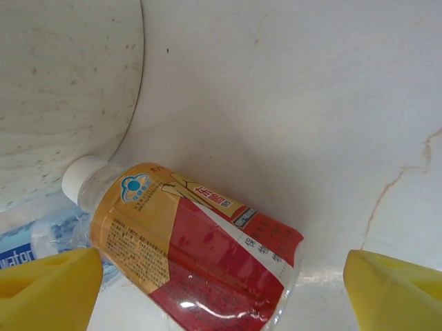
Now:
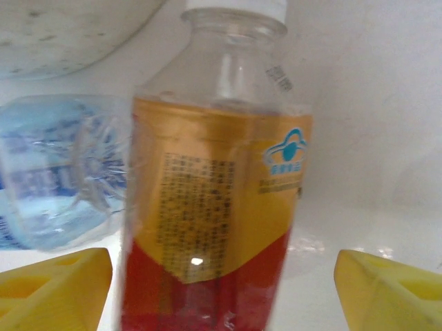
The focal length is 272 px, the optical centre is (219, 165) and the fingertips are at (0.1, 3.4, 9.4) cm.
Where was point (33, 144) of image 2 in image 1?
[51, 240]
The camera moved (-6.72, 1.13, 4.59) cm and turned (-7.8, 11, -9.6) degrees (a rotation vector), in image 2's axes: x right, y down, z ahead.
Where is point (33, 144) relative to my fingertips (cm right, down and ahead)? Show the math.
Same point in image 1: (51, 240)
Lens distortion: small
Corrected for the turn = (51, 240) rotated by (7.8, -11, 9.6) degrees = (-36, 173)
Disparity in x = -36 - 33 = -69 px
Pixels from centre = -36 - 219 = -255 px
Depth = (focal length × move right - pixels from centre × move ahead) / disparity = (272 × (-6.72) - (-255) × 4.59) / (-69) = (-1827.84 - (-1170.45)) / (-69) = -657.39 / (-69) = 9.5 cm
Right of the camera = (x - centre x) × depth / focal length = (33 - 219) × 9.5 / 272 = -6.5 cm
Down from the camera = (y - centre y) × depth / focal length = (144 - 165) × 9.5 / 272 = -0.7 cm
From the fingertips = (right, down, depth) - fingertips = (-6.5, -0.7, 9.5) - (0.1, 3.4, 9.4) = (-6.6, -4.1, 0.1) cm
If I closed now, would that point be between the fingertips? no
